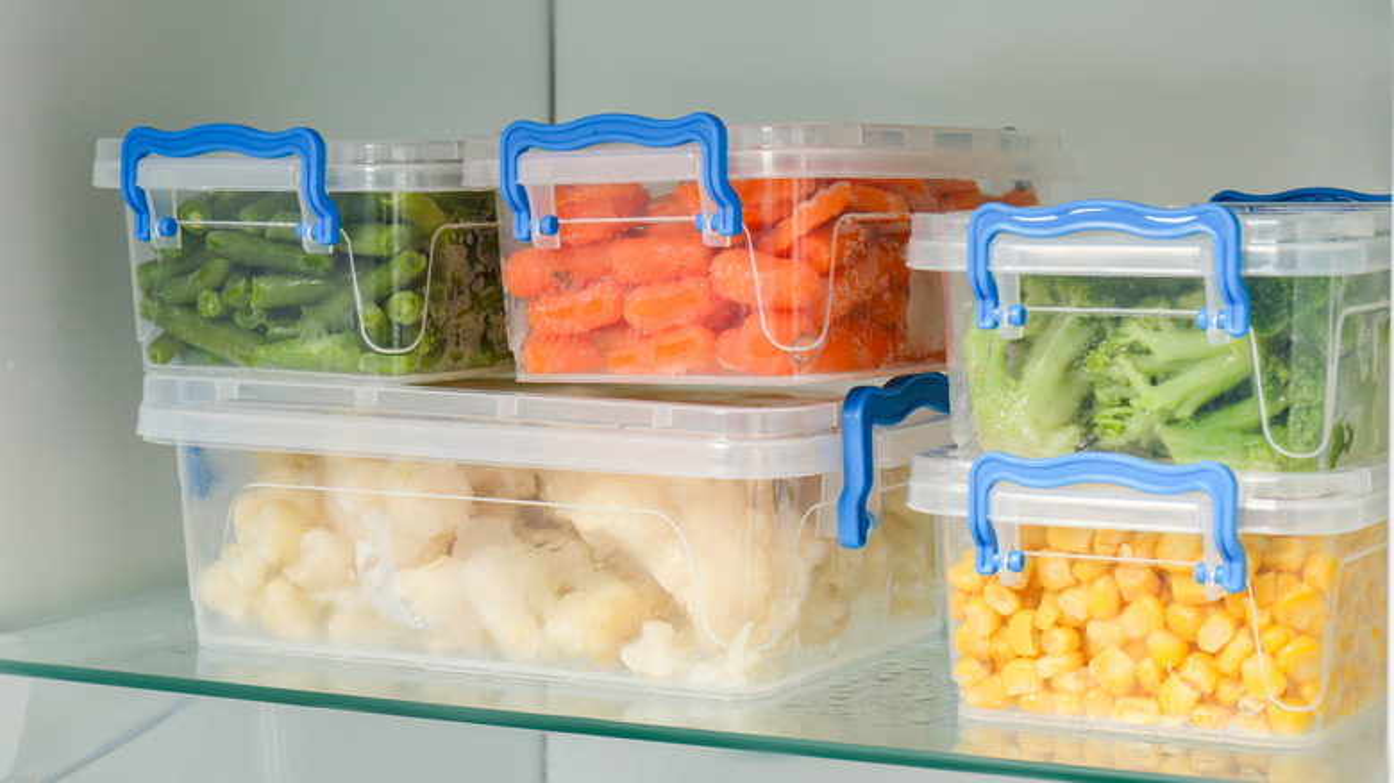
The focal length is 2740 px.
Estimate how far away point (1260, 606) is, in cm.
68.1
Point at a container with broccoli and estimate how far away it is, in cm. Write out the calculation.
Location: (1167, 331)
Opposite edges: (953, 317), (1385, 342)
Size in pixels = √((1385 − 953)² + (342 − 317)²) = 433 px
True size ≈ 10.8 cm
Depth = focal length × true size ÷ size in pixels = 2740 × 10.8 ÷ 433 = 68.3 cm
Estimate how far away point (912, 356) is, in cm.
78.8
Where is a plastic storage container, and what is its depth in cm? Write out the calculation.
Location: (540, 531)
Opposite edges: (183, 503), (933, 560)
Size in pixels = √((933 − 183)² + (560 − 503)²) = 752 px
True size ≈ 21.3 cm
Depth = focal length × true size ÷ size in pixels = 2740 × 21.3 ÷ 752 = 77.6 cm
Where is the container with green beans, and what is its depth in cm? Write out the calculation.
Location: (308, 254)
Opposite edges: (93, 183), (501, 294)
Size in pixels = √((501 − 93)² + (294 − 183)²) = 423 px
True size ≈ 12.2 cm
Depth = focal length × true size ÷ size in pixels = 2740 × 12.2 ÷ 423 = 79.0 cm
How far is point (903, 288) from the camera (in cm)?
78.1
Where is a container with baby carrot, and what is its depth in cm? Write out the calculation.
Location: (733, 242)
Opposite edges: (508, 263), (1071, 167)
Size in pixels = √((1071 − 508)² + (263 − 167)²) = 571 px
True size ≈ 15.7 cm
Depth = focal length × true size ÷ size in pixels = 2740 × 15.7 ÷ 571 = 75.3 cm
